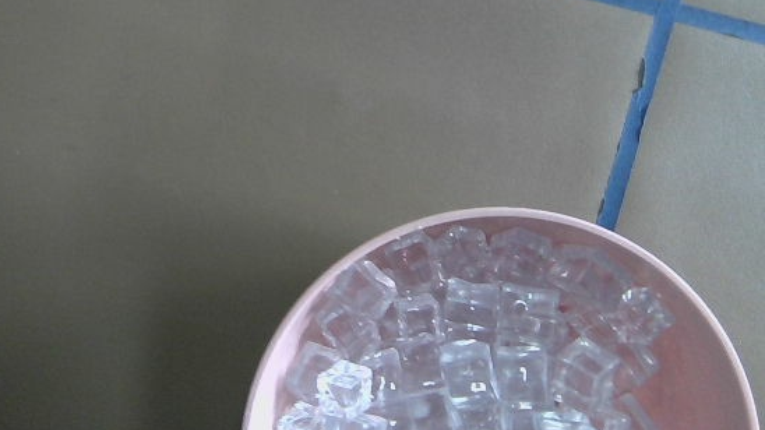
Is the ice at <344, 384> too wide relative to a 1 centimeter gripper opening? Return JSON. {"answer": true}
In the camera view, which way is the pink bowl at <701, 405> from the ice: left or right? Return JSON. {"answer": "right"}
